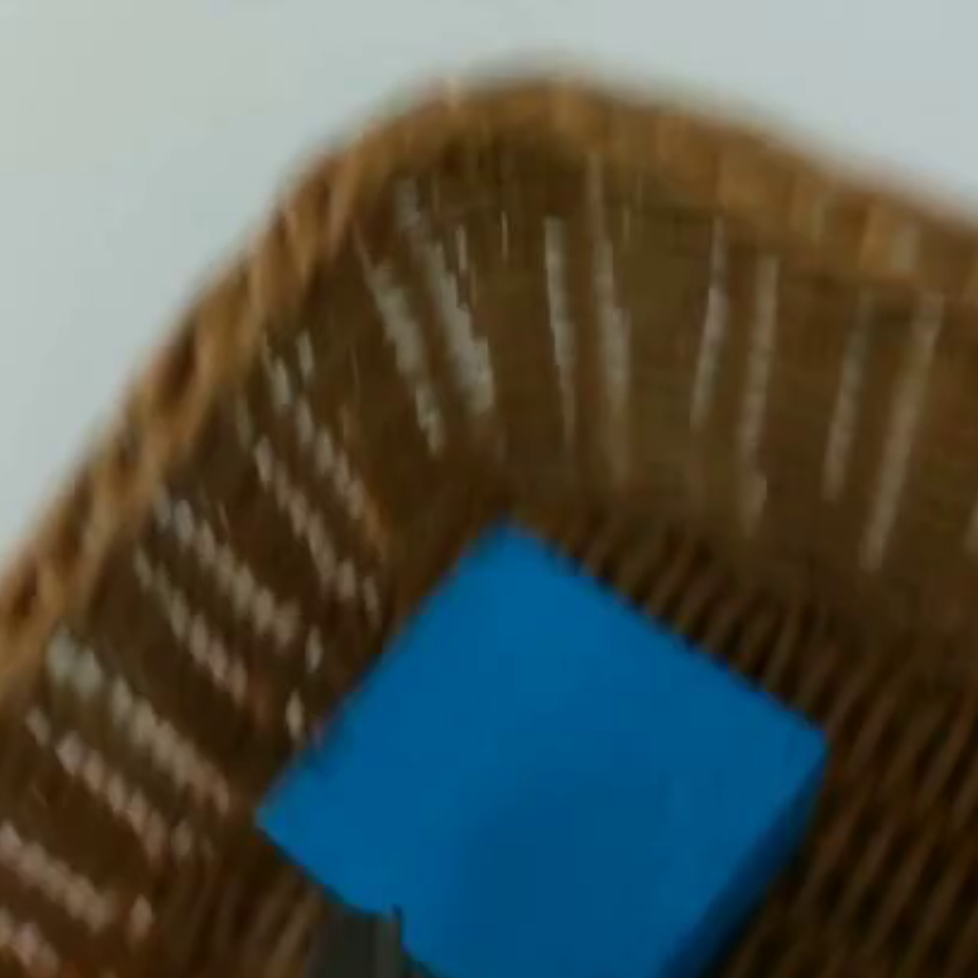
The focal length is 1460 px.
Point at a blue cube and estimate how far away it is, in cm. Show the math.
Location: (551, 808)
Endpoints: (422, 965), (685, 644)
Apparent span = sqrt((685 - 422)**2 + (965 - 644)**2) = 415 px
Physical span ~ 5.0 cm
Distance = focal length * physical span / apparent span = 1460 * 5.0 / 415 = 17.6 cm
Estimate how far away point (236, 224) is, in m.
0.295
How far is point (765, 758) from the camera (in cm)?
17.2
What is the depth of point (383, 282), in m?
0.218
